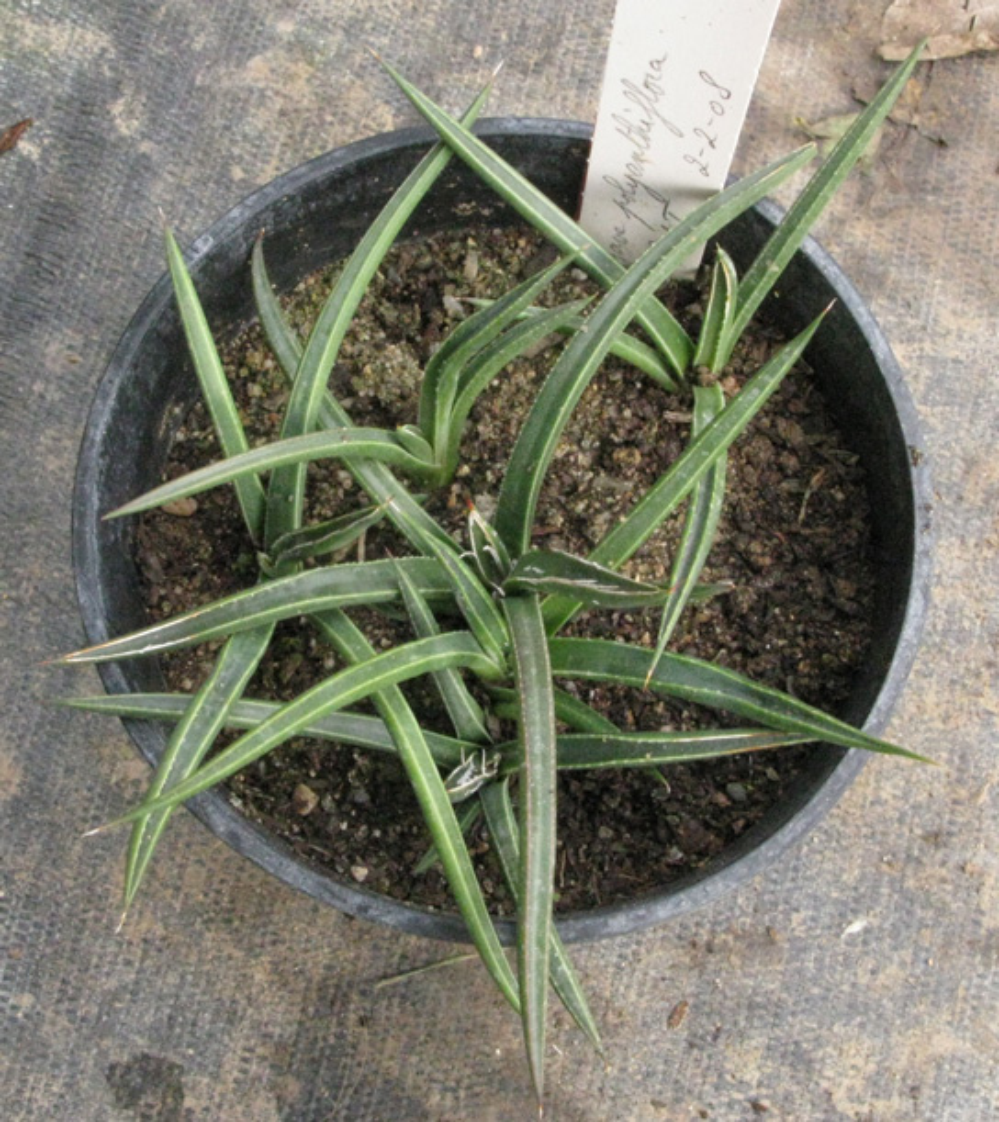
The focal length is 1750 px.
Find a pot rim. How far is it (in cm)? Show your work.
Position in the image: (382, 904)
Edges: (111, 368), (853, 779)
Span in pixels = √((853 − 111)² + (779 − 368)²) = 848 px
Real span ≈ 15.7 cm
Distance = focal length × real span / span in pixels = 1750 × 15.7 / 848 = 32.4 cm
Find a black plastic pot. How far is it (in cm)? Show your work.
Position in the image: (324, 237)
Edges: (111, 362), (926, 590)
Span in pixels = √((926 − 111)² + (590 − 362)²) = 846 px
Real span ≈ 16.4 cm
Distance = focal length × real span / span in pixels = 1750 × 16.4 / 846 = 33.9 cm
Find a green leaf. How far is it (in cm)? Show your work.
Position in the image: (533, 819)
Edges: (529, 595), (540, 1095)
Span in pixels = √((540 − 529)² + (1095 − 595)²) = 500 px
Real span ≈ 7.9 cm
Distance = focal length × real span / span in pixels = 1750 × 7.9 / 500 = 27.6 cm
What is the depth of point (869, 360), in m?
0.341
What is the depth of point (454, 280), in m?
0.370
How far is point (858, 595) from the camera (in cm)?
35.4
